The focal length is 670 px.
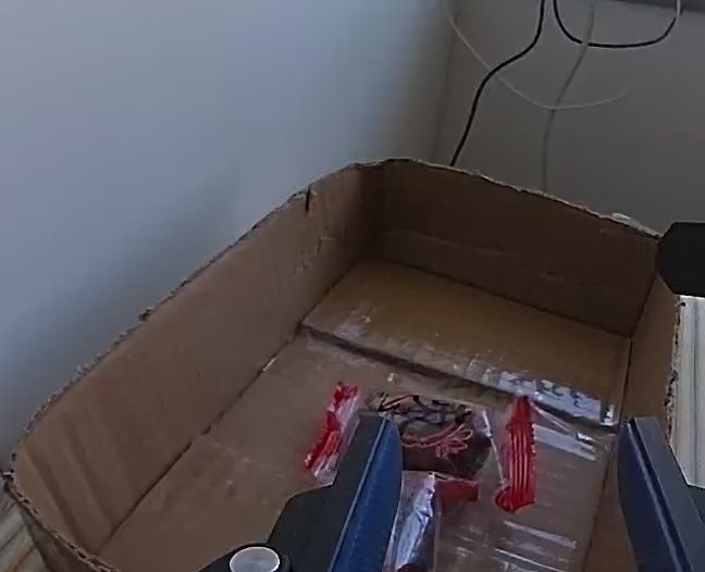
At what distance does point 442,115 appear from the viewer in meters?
0.711

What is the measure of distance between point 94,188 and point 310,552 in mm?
206

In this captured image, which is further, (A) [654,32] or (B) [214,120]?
(A) [654,32]

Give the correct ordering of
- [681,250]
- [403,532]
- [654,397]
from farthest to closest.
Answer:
[654,397]
[403,532]
[681,250]

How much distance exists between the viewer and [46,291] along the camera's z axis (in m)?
0.239

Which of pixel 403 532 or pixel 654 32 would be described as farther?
pixel 654 32

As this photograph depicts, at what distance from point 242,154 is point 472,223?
130mm

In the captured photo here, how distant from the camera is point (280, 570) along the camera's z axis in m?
0.081

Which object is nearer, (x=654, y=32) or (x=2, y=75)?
(x=2, y=75)

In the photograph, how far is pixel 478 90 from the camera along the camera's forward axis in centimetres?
67.3

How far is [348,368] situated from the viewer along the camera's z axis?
11.79 inches

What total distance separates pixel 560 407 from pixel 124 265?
0.663ft

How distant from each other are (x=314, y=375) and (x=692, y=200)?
0.523 meters

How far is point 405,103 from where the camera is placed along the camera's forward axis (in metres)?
0.593

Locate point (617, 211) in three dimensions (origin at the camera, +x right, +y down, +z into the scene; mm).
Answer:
(280, -80, 670)

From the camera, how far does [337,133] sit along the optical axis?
0.471 m

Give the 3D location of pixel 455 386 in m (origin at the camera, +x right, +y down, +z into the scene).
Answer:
(0.045, 0.045, 0.292)

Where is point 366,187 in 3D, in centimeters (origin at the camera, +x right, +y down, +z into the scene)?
(0.7, -5.1, 35.0)

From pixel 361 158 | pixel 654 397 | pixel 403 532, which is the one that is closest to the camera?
pixel 403 532

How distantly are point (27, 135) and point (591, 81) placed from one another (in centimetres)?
56.6

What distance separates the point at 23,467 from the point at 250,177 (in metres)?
0.234

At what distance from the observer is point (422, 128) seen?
0.663 meters

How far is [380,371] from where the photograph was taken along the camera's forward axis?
0.979 ft
